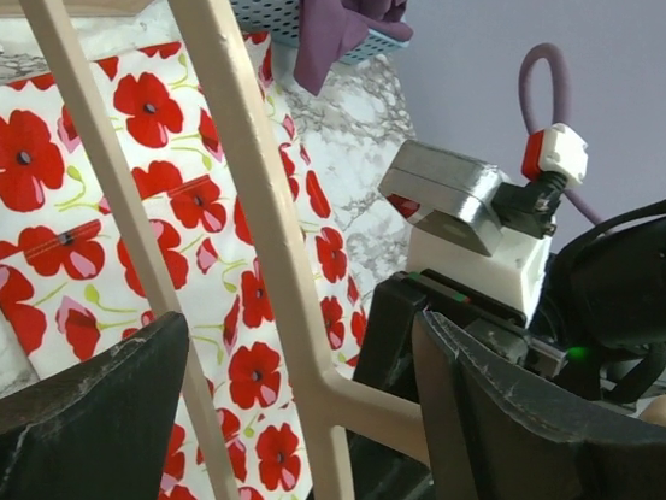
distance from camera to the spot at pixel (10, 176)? It's 13.4 inches away.
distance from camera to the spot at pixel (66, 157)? It's 14.9 inches away.
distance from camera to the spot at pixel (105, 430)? It's 3.5 inches away.
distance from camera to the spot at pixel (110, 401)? It's 3.6 inches away.
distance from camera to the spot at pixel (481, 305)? It's 8.5 inches away.
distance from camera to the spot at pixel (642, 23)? It's 26.4 inches away.
